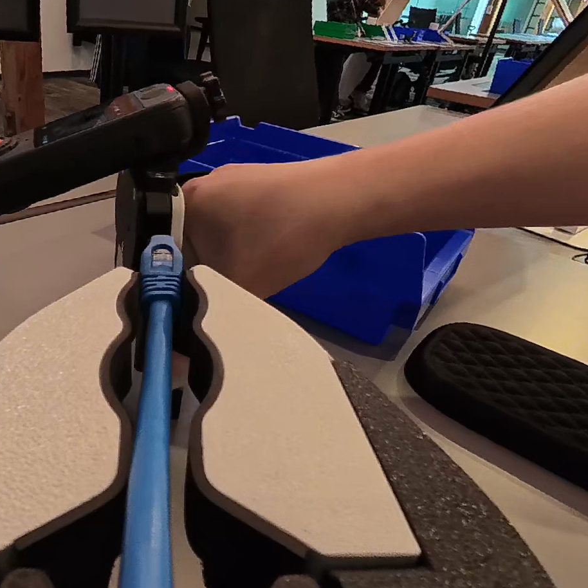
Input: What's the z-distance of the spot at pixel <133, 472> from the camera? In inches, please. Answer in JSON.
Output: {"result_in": 2.7}
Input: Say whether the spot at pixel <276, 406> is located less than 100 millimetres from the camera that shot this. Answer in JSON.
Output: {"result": true}
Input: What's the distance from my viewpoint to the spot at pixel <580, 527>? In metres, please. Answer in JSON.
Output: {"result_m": 0.329}
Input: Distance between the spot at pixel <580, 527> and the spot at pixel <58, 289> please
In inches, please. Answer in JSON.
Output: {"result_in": 14.9}
